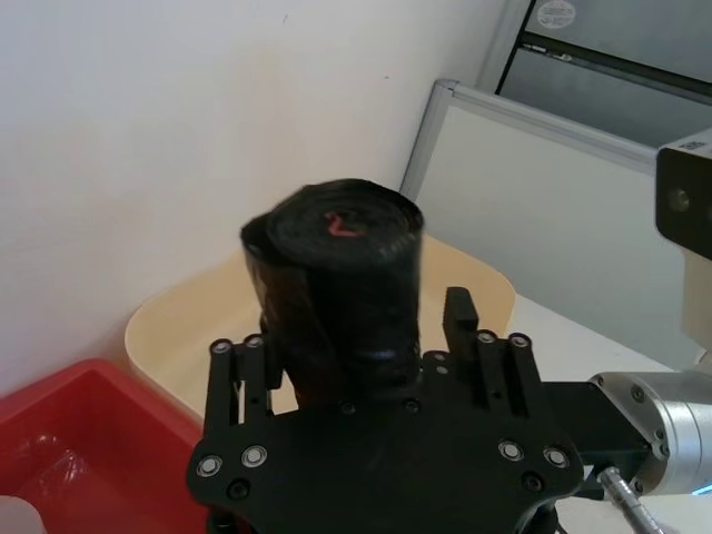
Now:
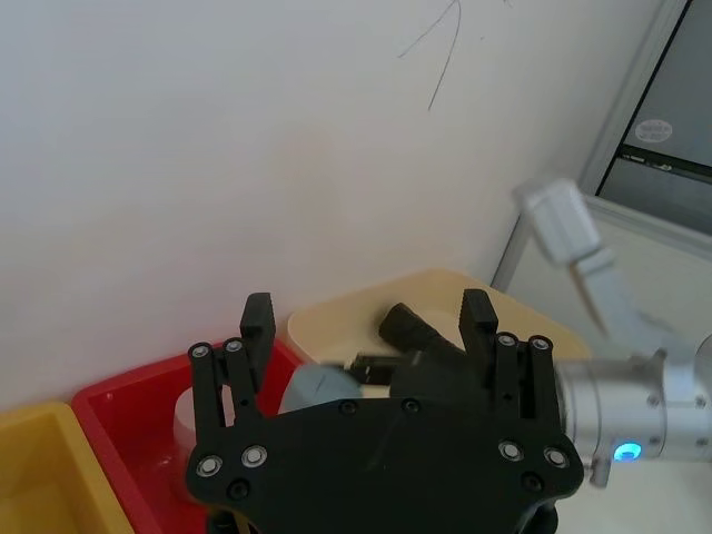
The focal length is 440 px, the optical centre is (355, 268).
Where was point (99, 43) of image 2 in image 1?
out of view
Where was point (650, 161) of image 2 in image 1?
[551, 51]
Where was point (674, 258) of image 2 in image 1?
[588, 165]
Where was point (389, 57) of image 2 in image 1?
out of view
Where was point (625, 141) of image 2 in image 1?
[526, 28]
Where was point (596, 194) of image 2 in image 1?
[497, 92]
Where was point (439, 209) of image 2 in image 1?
[327, 131]
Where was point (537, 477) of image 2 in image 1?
on the gripper
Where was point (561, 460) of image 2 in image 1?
on the gripper
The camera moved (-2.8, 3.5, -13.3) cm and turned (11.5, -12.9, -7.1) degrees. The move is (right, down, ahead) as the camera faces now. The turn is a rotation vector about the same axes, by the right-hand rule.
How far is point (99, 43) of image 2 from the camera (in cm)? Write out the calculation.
Match in image 1: out of view, so can't triangulate
Estimated depth ≈ 24.4 cm
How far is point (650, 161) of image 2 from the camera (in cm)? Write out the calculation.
Match in image 1: (551, 51)
Lens distortion: small
Corrected for the turn = (551, 51) rotated by (-11.5, 12.9, 7.1) degrees = (687, 163)
Shift in x = 687 - 650 = 37 px
Pixels from centre = 687 - 355 = 332 px
Depth = (focal length × move right - pixels from centre × move ahead) / shift = (440 × (-2.8) - 332 × (-13.3)) / 37 = (-1232 - (-4415.6)) / 37 = 3183.6 / 37 = 86.0 cm
